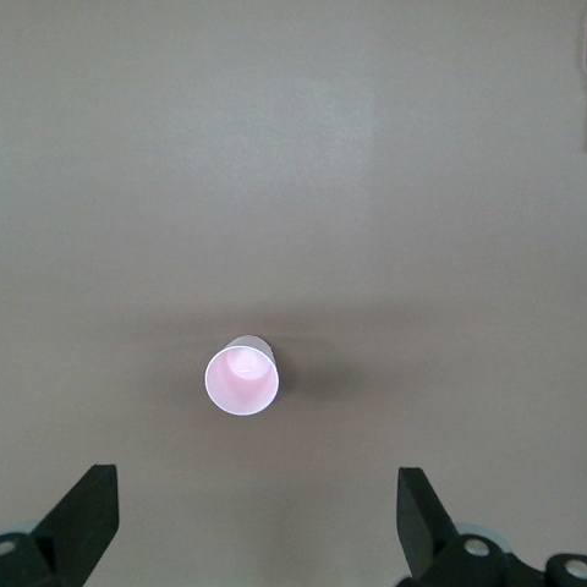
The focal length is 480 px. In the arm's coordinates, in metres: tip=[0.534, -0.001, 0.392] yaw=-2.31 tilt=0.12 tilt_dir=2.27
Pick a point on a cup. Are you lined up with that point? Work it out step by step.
Cup: pixel (241, 376)
Where the gripper would land: (286, 281)
Gap right in the image ~ -0.055 m
Gap up in the image ~ -0.111 m
Image right, in the arm's axes = (cos(yaw), sin(yaw)) = (cos(-2.31), sin(-2.31)) = (-0.674, -0.739)
Image up, in the arm's axes = (-sin(yaw), cos(yaw)) = (0.739, -0.674)
Move = gap right * image right + gap up * image up = -0.055 * (-0.674, -0.739) + (-0.111) * (0.739, -0.674) = (-0.045, 0.115) m
Goal = tip + move = (0.534, -0.001) + (-0.045, 0.115) = (0.489, 0.114) m
Distance to move = sqrt((-0.045)**2 + 0.115**2) = 0.123 m
Lined up (within 0.02 m)? 0.123 >= 0.02, so no
